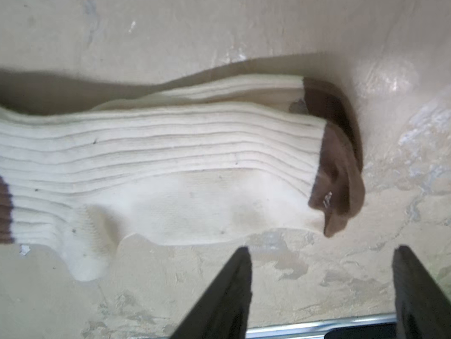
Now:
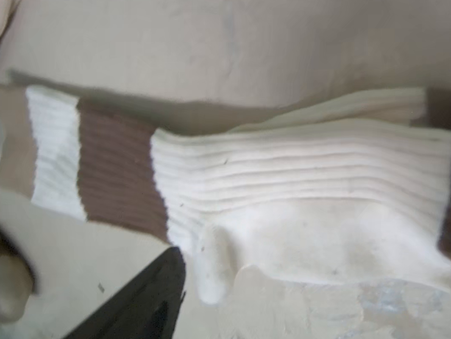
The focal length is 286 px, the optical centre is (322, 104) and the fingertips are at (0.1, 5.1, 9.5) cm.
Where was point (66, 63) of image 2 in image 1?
out of view
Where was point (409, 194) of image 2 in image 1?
[287, 165]
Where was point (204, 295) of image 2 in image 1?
[82, 274]
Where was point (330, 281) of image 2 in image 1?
[218, 239]
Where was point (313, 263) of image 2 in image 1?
[200, 227]
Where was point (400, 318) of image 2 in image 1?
[281, 254]
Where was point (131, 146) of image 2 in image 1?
out of view
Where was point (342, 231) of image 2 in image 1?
[229, 197]
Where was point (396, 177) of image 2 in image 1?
[276, 152]
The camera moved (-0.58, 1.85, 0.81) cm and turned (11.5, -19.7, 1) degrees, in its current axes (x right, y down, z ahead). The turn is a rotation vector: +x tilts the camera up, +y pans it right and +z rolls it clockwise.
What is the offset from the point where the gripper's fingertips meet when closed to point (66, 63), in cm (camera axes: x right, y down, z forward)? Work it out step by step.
In image 1: out of view, so can't triangulate
Estimated depth ≈ 17.0 cm
Right of the camera = (x - centre x) * depth / focal length = (66 - 322) * 17.0 / 286 = -15.2 cm
Down from the camera = (y - centre y) * depth / focal length = (63 - 104) * 17.0 / 286 = -2.4 cm
From the fingertips = (right, down, depth) - fingertips = (-15.2, -2.4, 17.0) - (0.1, 5.1, 9.5) = (-15.3, -7.5, 7.5) cm
Between the fingers? no
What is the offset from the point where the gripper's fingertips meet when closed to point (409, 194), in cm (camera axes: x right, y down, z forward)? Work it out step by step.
In image 1: (287, 165)
Lens distortion: small
Corrected for the turn = (287, 165) rotated by (-11.5, 19.7, -1) degrees = (390, 231)
Parallax in y = 231 - 194 = 37 px
Pixels from centre = 231 - 104 = 127 px
Depth = (focal length * move down - pixels from centre * move ahead) / parallax = (286 * 1.85 - 127 * 0.81) / 37 = (529.1 - 102.87) / 37 = 426.23 / 37 = 11.5 cm
Right of the camera ≈ 3.5 cm
Down from the camera ≈ 3.3 cm
From the fingertips = (right, down, depth) - fingertips = (3.5, 3.3, 11.5) - (0.1, 5.1, 9.5) = (3.4, -1.8, 2.0) cm
Between the fingers? no
